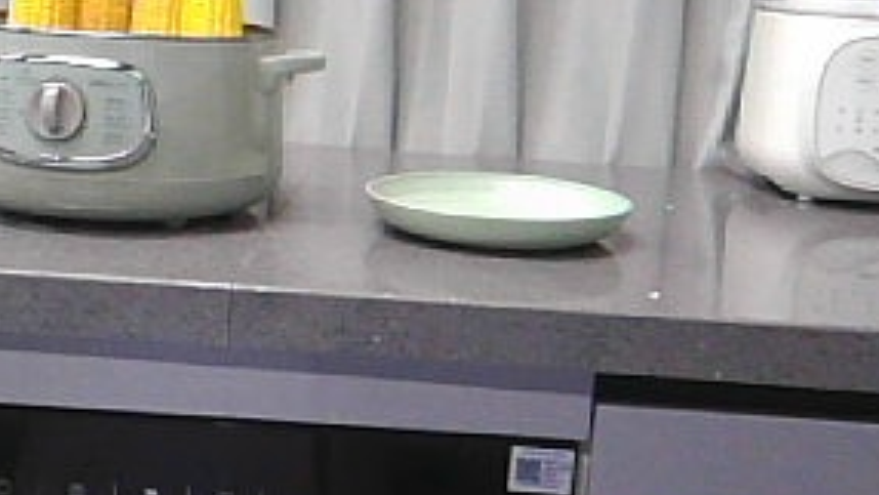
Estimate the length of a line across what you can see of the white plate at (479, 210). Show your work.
Actual span ~ 17.8 cm
Edges: (379, 210), (631, 210)
Span in the image = 631 - 379 = 252 px
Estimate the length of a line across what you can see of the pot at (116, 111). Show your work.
Actual span ~ 12.3 cm
Edges: (111, 220), (121, 36)
Span in the image = sqrt((121 - 111)**2 + (220 - 36)**2) = 184 px
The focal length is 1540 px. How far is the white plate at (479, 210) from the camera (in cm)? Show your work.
Distance from the camera = focal length * actual span / span in the image = 1540 * 17.8 / 252 = 108.8 cm
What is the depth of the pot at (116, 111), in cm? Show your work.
Distance from the camera = focal length * actual span / span in the image = 1540 * 12.3 / 184 = 102.9 cm
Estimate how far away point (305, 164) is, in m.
1.414
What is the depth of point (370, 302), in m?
0.927
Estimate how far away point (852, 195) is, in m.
1.340
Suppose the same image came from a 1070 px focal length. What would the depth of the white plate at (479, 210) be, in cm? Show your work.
Distance from the camera = focal length * actual span / span in the image = 1070 * 17.8 / 252 = 75.6 cm
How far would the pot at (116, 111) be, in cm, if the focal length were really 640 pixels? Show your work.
Distance from the camera = focal length * actual span / span in the image = 640 * 12.3 / 184 = 42.8 cm
